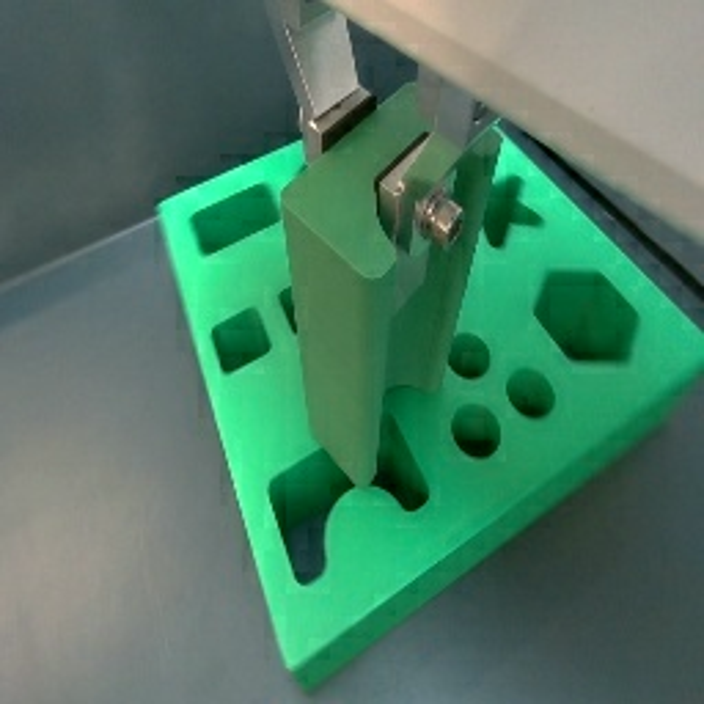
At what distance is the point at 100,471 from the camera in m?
0.243

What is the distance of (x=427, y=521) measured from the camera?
0.174m

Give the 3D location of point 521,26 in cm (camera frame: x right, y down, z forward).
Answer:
(2.8, -3.8, 6.6)

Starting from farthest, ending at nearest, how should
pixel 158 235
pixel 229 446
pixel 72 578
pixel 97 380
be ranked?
pixel 158 235, pixel 97 380, pixel 72 578, pixel 229 446

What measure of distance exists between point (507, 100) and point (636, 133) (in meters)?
0.020

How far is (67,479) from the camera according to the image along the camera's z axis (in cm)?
24.1

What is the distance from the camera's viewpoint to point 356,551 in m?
0.170

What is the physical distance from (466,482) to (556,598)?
73 mm

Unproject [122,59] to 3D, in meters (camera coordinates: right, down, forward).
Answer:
(-0.148, -0.147, 0.284)

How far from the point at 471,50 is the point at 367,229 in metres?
0.044

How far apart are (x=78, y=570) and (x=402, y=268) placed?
0.206 metres

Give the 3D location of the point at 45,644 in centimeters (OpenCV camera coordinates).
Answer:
(-14.2, 10.5, 20.2)

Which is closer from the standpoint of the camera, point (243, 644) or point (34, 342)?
point (243, 644)

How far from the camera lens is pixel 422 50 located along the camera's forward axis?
0.264ft

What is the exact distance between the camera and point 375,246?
109 millimetres

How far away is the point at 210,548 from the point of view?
221 millimetres

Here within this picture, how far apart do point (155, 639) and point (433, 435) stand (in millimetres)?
149

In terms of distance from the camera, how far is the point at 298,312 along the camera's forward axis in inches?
5.60

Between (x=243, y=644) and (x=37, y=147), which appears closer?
(x=243, y=644)

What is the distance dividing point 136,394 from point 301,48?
0.683 ft

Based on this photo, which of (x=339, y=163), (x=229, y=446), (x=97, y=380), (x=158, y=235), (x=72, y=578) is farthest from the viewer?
(x=158, y=235)

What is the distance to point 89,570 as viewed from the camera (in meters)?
0.217

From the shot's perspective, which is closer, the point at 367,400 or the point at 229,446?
the point at 367,400
